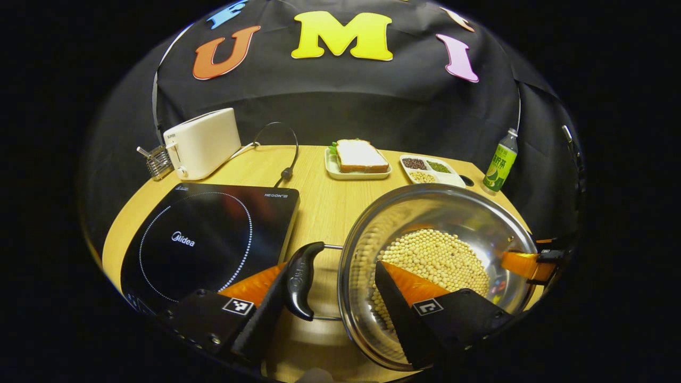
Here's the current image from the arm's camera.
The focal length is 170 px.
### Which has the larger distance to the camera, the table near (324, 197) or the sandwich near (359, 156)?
the sandwich

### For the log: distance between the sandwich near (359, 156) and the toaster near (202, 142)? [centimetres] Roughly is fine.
39 cm

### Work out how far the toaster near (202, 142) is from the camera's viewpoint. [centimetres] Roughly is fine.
29 cm

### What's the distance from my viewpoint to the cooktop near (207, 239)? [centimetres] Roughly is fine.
15 cm

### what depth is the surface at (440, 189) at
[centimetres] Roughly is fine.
20 cm

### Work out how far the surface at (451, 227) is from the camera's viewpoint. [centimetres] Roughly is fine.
21 cm

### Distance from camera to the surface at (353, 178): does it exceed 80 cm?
no

